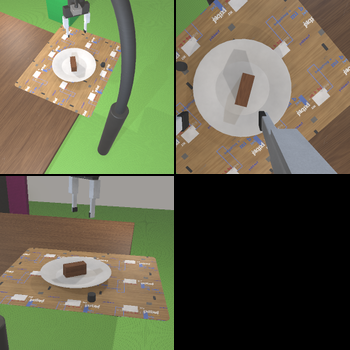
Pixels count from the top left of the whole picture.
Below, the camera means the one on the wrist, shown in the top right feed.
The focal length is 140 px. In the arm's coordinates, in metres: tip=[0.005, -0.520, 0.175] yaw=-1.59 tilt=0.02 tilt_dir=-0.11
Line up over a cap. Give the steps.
Cap: at (181, 66)
Spot straight below the gripper: (235, 92)
Gap right in the picture ≈ -0.127 m
Gap up in the picture ≈ 0.067 m
Picture right, in the arm's axes = (cos(yaw), sin(yaw)) = (cos(-1.59), sin(-1.59)) = (-0.019, -1.000)
Picture up, in the arm's axes = (-sin(yaw), cos(yaw)) = (1.000, -0.019)
Move = gap right · picture right + gap up · picture up = -0.127 · (-0.019, -1.000) + 0.067 · (1.000, -0.019) = (0.069, 0.126) m
Goal = tip + move = (0.005, -0.520) + (0.069, 0.126) = (0.074, -0.394) m
Length of the move = √(0.069² + 0.126²) = 0.144 m
Already lined up (within 0.02 m)? 0.144 ≥ 0.02, so no
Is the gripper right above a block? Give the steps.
Block: at (244, 90)
Spot straight below the gripper: (235, 92)
Gap right in the picture ≈ 0.026 m
Gap up in the picture ≈ 0.011 m
Picture right, in the arm's axes = (cos(yaw), sin(yaw)) = (cos(-1.59), sin(-1.59)) = (-0.019, -1.000)
Picture up, in the arm's axes = (-sin(yaw), cos(yaw)) = (1.000, -0.019)
Move = gap right · picture right + gap up · picture up = 0.026 · (-0.019, -1.000) + 0.011 · (1.000, -0.019) = (0.011, -0.026) m
Goal = tip + move = (0.005, -0.520) + (0.011, -0.026) = (0.016, -0.546) m
Length of the move = √(0.011² + (-0.026)²) = 0.028 m
Lined up (within 0.02 m)? 0.028 ≥ 0.02, so no
